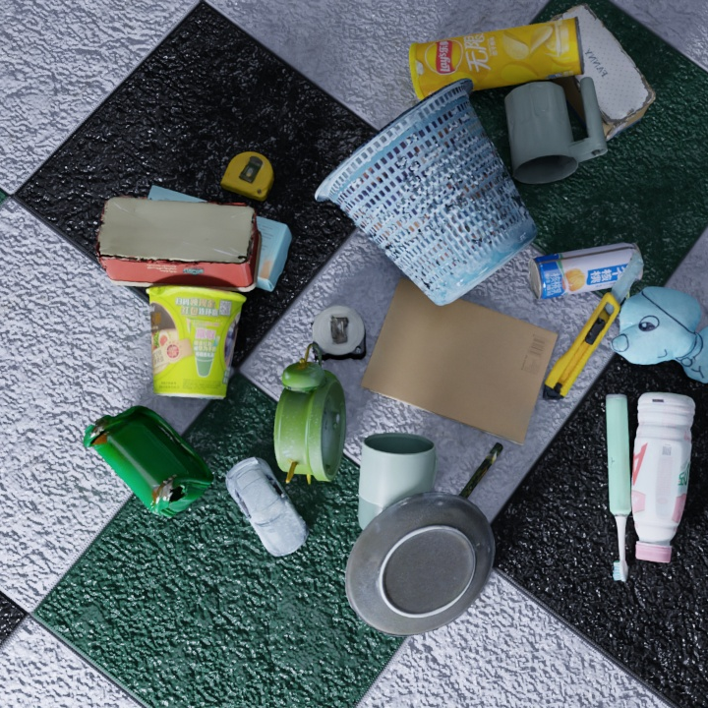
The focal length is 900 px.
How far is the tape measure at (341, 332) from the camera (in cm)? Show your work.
Edges: (311, 332), (365, 332)
Real size ≈ 6.5 cm
Size in the image = 365 - 311 = 54 px
Distance = focal length · real size / size in the image = 900 · 6.5 / 54 = 108.3 cm
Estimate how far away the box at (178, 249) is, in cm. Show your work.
Edges: (97, 239), (259, 250)
Real size ≈ 18.2 cm
Size in the image = √((259 - 97)² + (250 - 239)²) = 162 px
Distance = focal length · real size / size in the image = 900 · 18.2 / 162 = 101.1 cm
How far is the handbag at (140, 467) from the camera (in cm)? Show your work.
Edges: (104, 415), (192, 502)
Real size ≈ 13.7 cm
Size in the image = √((192 - 104)² + (502 - 415)²) = 124 px
Distance = focal length · real size / size in the image = 900 · 13.7 / 124 = 99.4 cm
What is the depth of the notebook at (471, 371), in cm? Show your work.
Edges: (378, 334), (539, 393)
Real size ≈ 21.1 cm
Size in the image = √((539 - 378)² + (393 - 334)²) = 171 px
Distance = focal length · real size / size in the image = 900 · 21.1 / 171 = 111.1 cm
